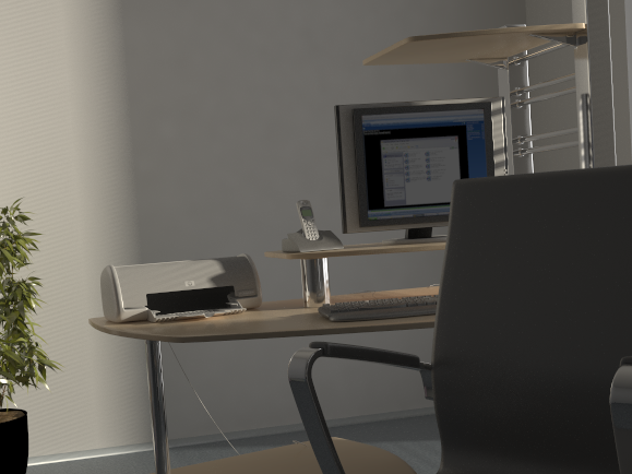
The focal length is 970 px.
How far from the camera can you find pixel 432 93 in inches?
183

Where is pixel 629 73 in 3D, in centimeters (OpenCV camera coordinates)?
(128, -66, 402)

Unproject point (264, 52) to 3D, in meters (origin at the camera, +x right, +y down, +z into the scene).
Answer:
(-0.23, -0.83, 4.41)

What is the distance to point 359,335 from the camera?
455cm

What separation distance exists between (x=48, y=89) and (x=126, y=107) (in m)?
0.34

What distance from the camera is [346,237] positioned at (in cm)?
452

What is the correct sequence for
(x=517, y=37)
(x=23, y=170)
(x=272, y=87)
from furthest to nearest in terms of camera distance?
(x=272, y=87) → (x=23, y=170) → (x=517, y=37)

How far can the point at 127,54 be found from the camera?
4.23m

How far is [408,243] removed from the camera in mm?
2862

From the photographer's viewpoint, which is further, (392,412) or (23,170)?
(392,412)

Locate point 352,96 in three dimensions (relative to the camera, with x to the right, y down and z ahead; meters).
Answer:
(0.17, -0.65, 4.52)

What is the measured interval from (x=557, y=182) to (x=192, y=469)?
1.52m

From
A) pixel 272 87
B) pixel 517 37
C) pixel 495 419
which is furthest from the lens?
pixel 272 87

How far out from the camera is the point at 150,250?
4265 millimetres

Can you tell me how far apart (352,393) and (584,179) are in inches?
116

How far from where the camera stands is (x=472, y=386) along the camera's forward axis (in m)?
1.75

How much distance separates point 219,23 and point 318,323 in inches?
92.8

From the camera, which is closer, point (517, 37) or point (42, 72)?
point (517, 37)

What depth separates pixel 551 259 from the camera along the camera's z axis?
1.71m

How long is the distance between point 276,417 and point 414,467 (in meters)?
0.93

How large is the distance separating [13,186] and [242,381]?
1.33 meters

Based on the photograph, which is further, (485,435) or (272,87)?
(272,87)

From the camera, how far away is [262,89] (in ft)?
14.5
